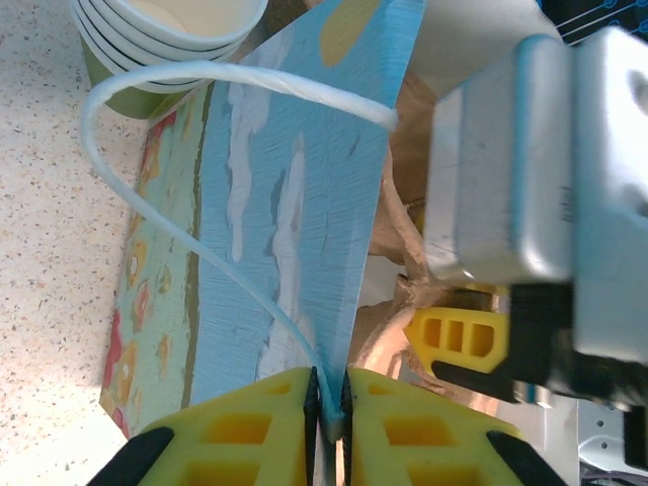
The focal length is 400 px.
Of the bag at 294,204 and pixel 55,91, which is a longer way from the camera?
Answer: Pixel 55,91.
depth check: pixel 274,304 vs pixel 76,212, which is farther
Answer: Pixel 76,212.
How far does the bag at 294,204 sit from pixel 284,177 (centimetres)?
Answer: About 1.3 cm.
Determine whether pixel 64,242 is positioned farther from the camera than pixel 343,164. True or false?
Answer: True.
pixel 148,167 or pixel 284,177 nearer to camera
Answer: Pixel 284,177.
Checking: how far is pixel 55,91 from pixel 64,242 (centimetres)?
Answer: About 11.2 cm.
